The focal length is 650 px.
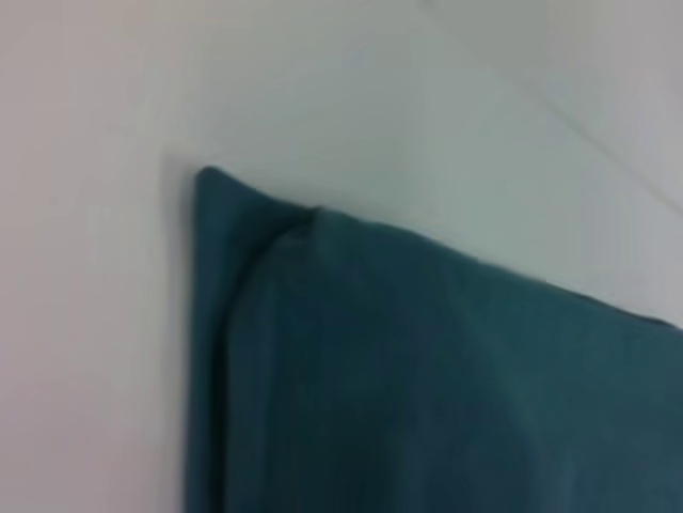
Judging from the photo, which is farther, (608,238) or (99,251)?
(608,238)

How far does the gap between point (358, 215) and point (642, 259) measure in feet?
0.899

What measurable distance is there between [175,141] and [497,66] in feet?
0.793

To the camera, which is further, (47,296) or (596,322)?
(596,322)

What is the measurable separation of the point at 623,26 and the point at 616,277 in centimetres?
27.6

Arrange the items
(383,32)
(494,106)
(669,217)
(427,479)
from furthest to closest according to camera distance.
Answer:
(669,217)
(494,106)
(383,32)
(427,479)

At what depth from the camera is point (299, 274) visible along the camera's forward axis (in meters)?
0.215

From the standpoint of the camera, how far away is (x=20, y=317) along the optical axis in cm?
17.4

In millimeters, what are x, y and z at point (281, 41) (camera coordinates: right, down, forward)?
(-22, -91, 271)

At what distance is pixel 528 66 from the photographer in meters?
0.423

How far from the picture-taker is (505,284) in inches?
12.09

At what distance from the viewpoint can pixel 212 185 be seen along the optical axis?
21.9 cm

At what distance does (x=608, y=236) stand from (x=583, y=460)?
0.174m

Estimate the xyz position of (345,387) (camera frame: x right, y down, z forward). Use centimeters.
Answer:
(0.3, 4.1, 20.9)

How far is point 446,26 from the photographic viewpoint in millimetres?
368

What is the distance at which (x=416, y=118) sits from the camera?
0.322 metres

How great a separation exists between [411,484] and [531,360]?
11.4cm

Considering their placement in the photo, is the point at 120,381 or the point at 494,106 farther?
the point at 494,106

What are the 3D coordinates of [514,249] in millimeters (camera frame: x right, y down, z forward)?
(96, -6, 347)

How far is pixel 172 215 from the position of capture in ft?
0.701

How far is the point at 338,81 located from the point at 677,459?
28.9 cm

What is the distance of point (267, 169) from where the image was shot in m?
0.246

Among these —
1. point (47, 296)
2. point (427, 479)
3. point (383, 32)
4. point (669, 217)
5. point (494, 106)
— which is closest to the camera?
point (47, 296)
